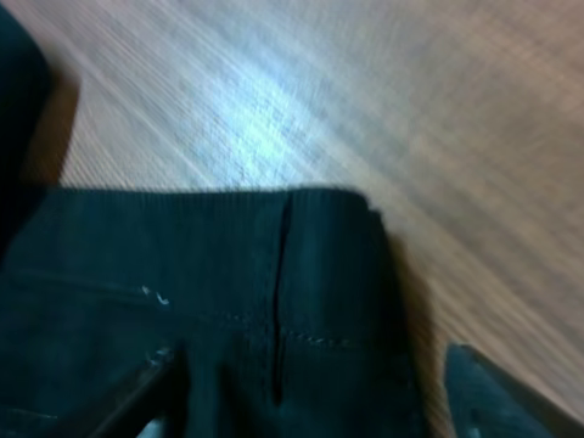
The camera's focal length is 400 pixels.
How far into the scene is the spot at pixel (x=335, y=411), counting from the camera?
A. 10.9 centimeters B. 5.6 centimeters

A.

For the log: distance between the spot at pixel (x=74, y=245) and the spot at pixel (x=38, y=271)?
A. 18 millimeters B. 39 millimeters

A.

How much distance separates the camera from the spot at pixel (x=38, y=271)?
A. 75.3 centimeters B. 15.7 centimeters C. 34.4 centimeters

B.

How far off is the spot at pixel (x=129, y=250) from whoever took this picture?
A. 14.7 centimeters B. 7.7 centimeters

A.

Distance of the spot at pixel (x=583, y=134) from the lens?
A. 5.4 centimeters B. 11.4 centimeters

B.

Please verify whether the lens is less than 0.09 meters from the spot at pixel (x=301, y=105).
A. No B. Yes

A.

